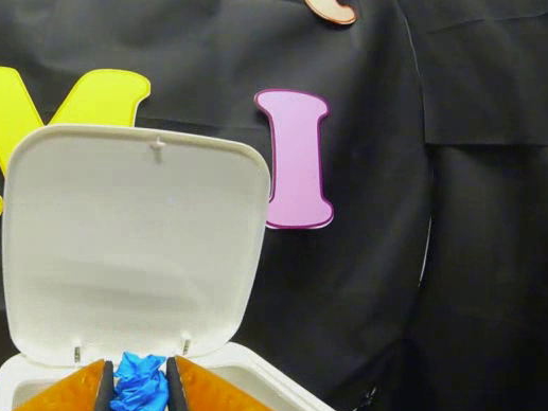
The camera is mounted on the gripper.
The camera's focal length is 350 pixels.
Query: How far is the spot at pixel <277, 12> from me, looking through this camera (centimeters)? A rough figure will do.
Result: Around 65 cm.
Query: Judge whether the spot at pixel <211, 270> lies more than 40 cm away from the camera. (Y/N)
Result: N.
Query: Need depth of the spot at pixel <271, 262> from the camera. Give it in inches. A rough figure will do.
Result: Around 25 in.
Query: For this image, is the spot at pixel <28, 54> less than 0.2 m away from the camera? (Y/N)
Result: N.
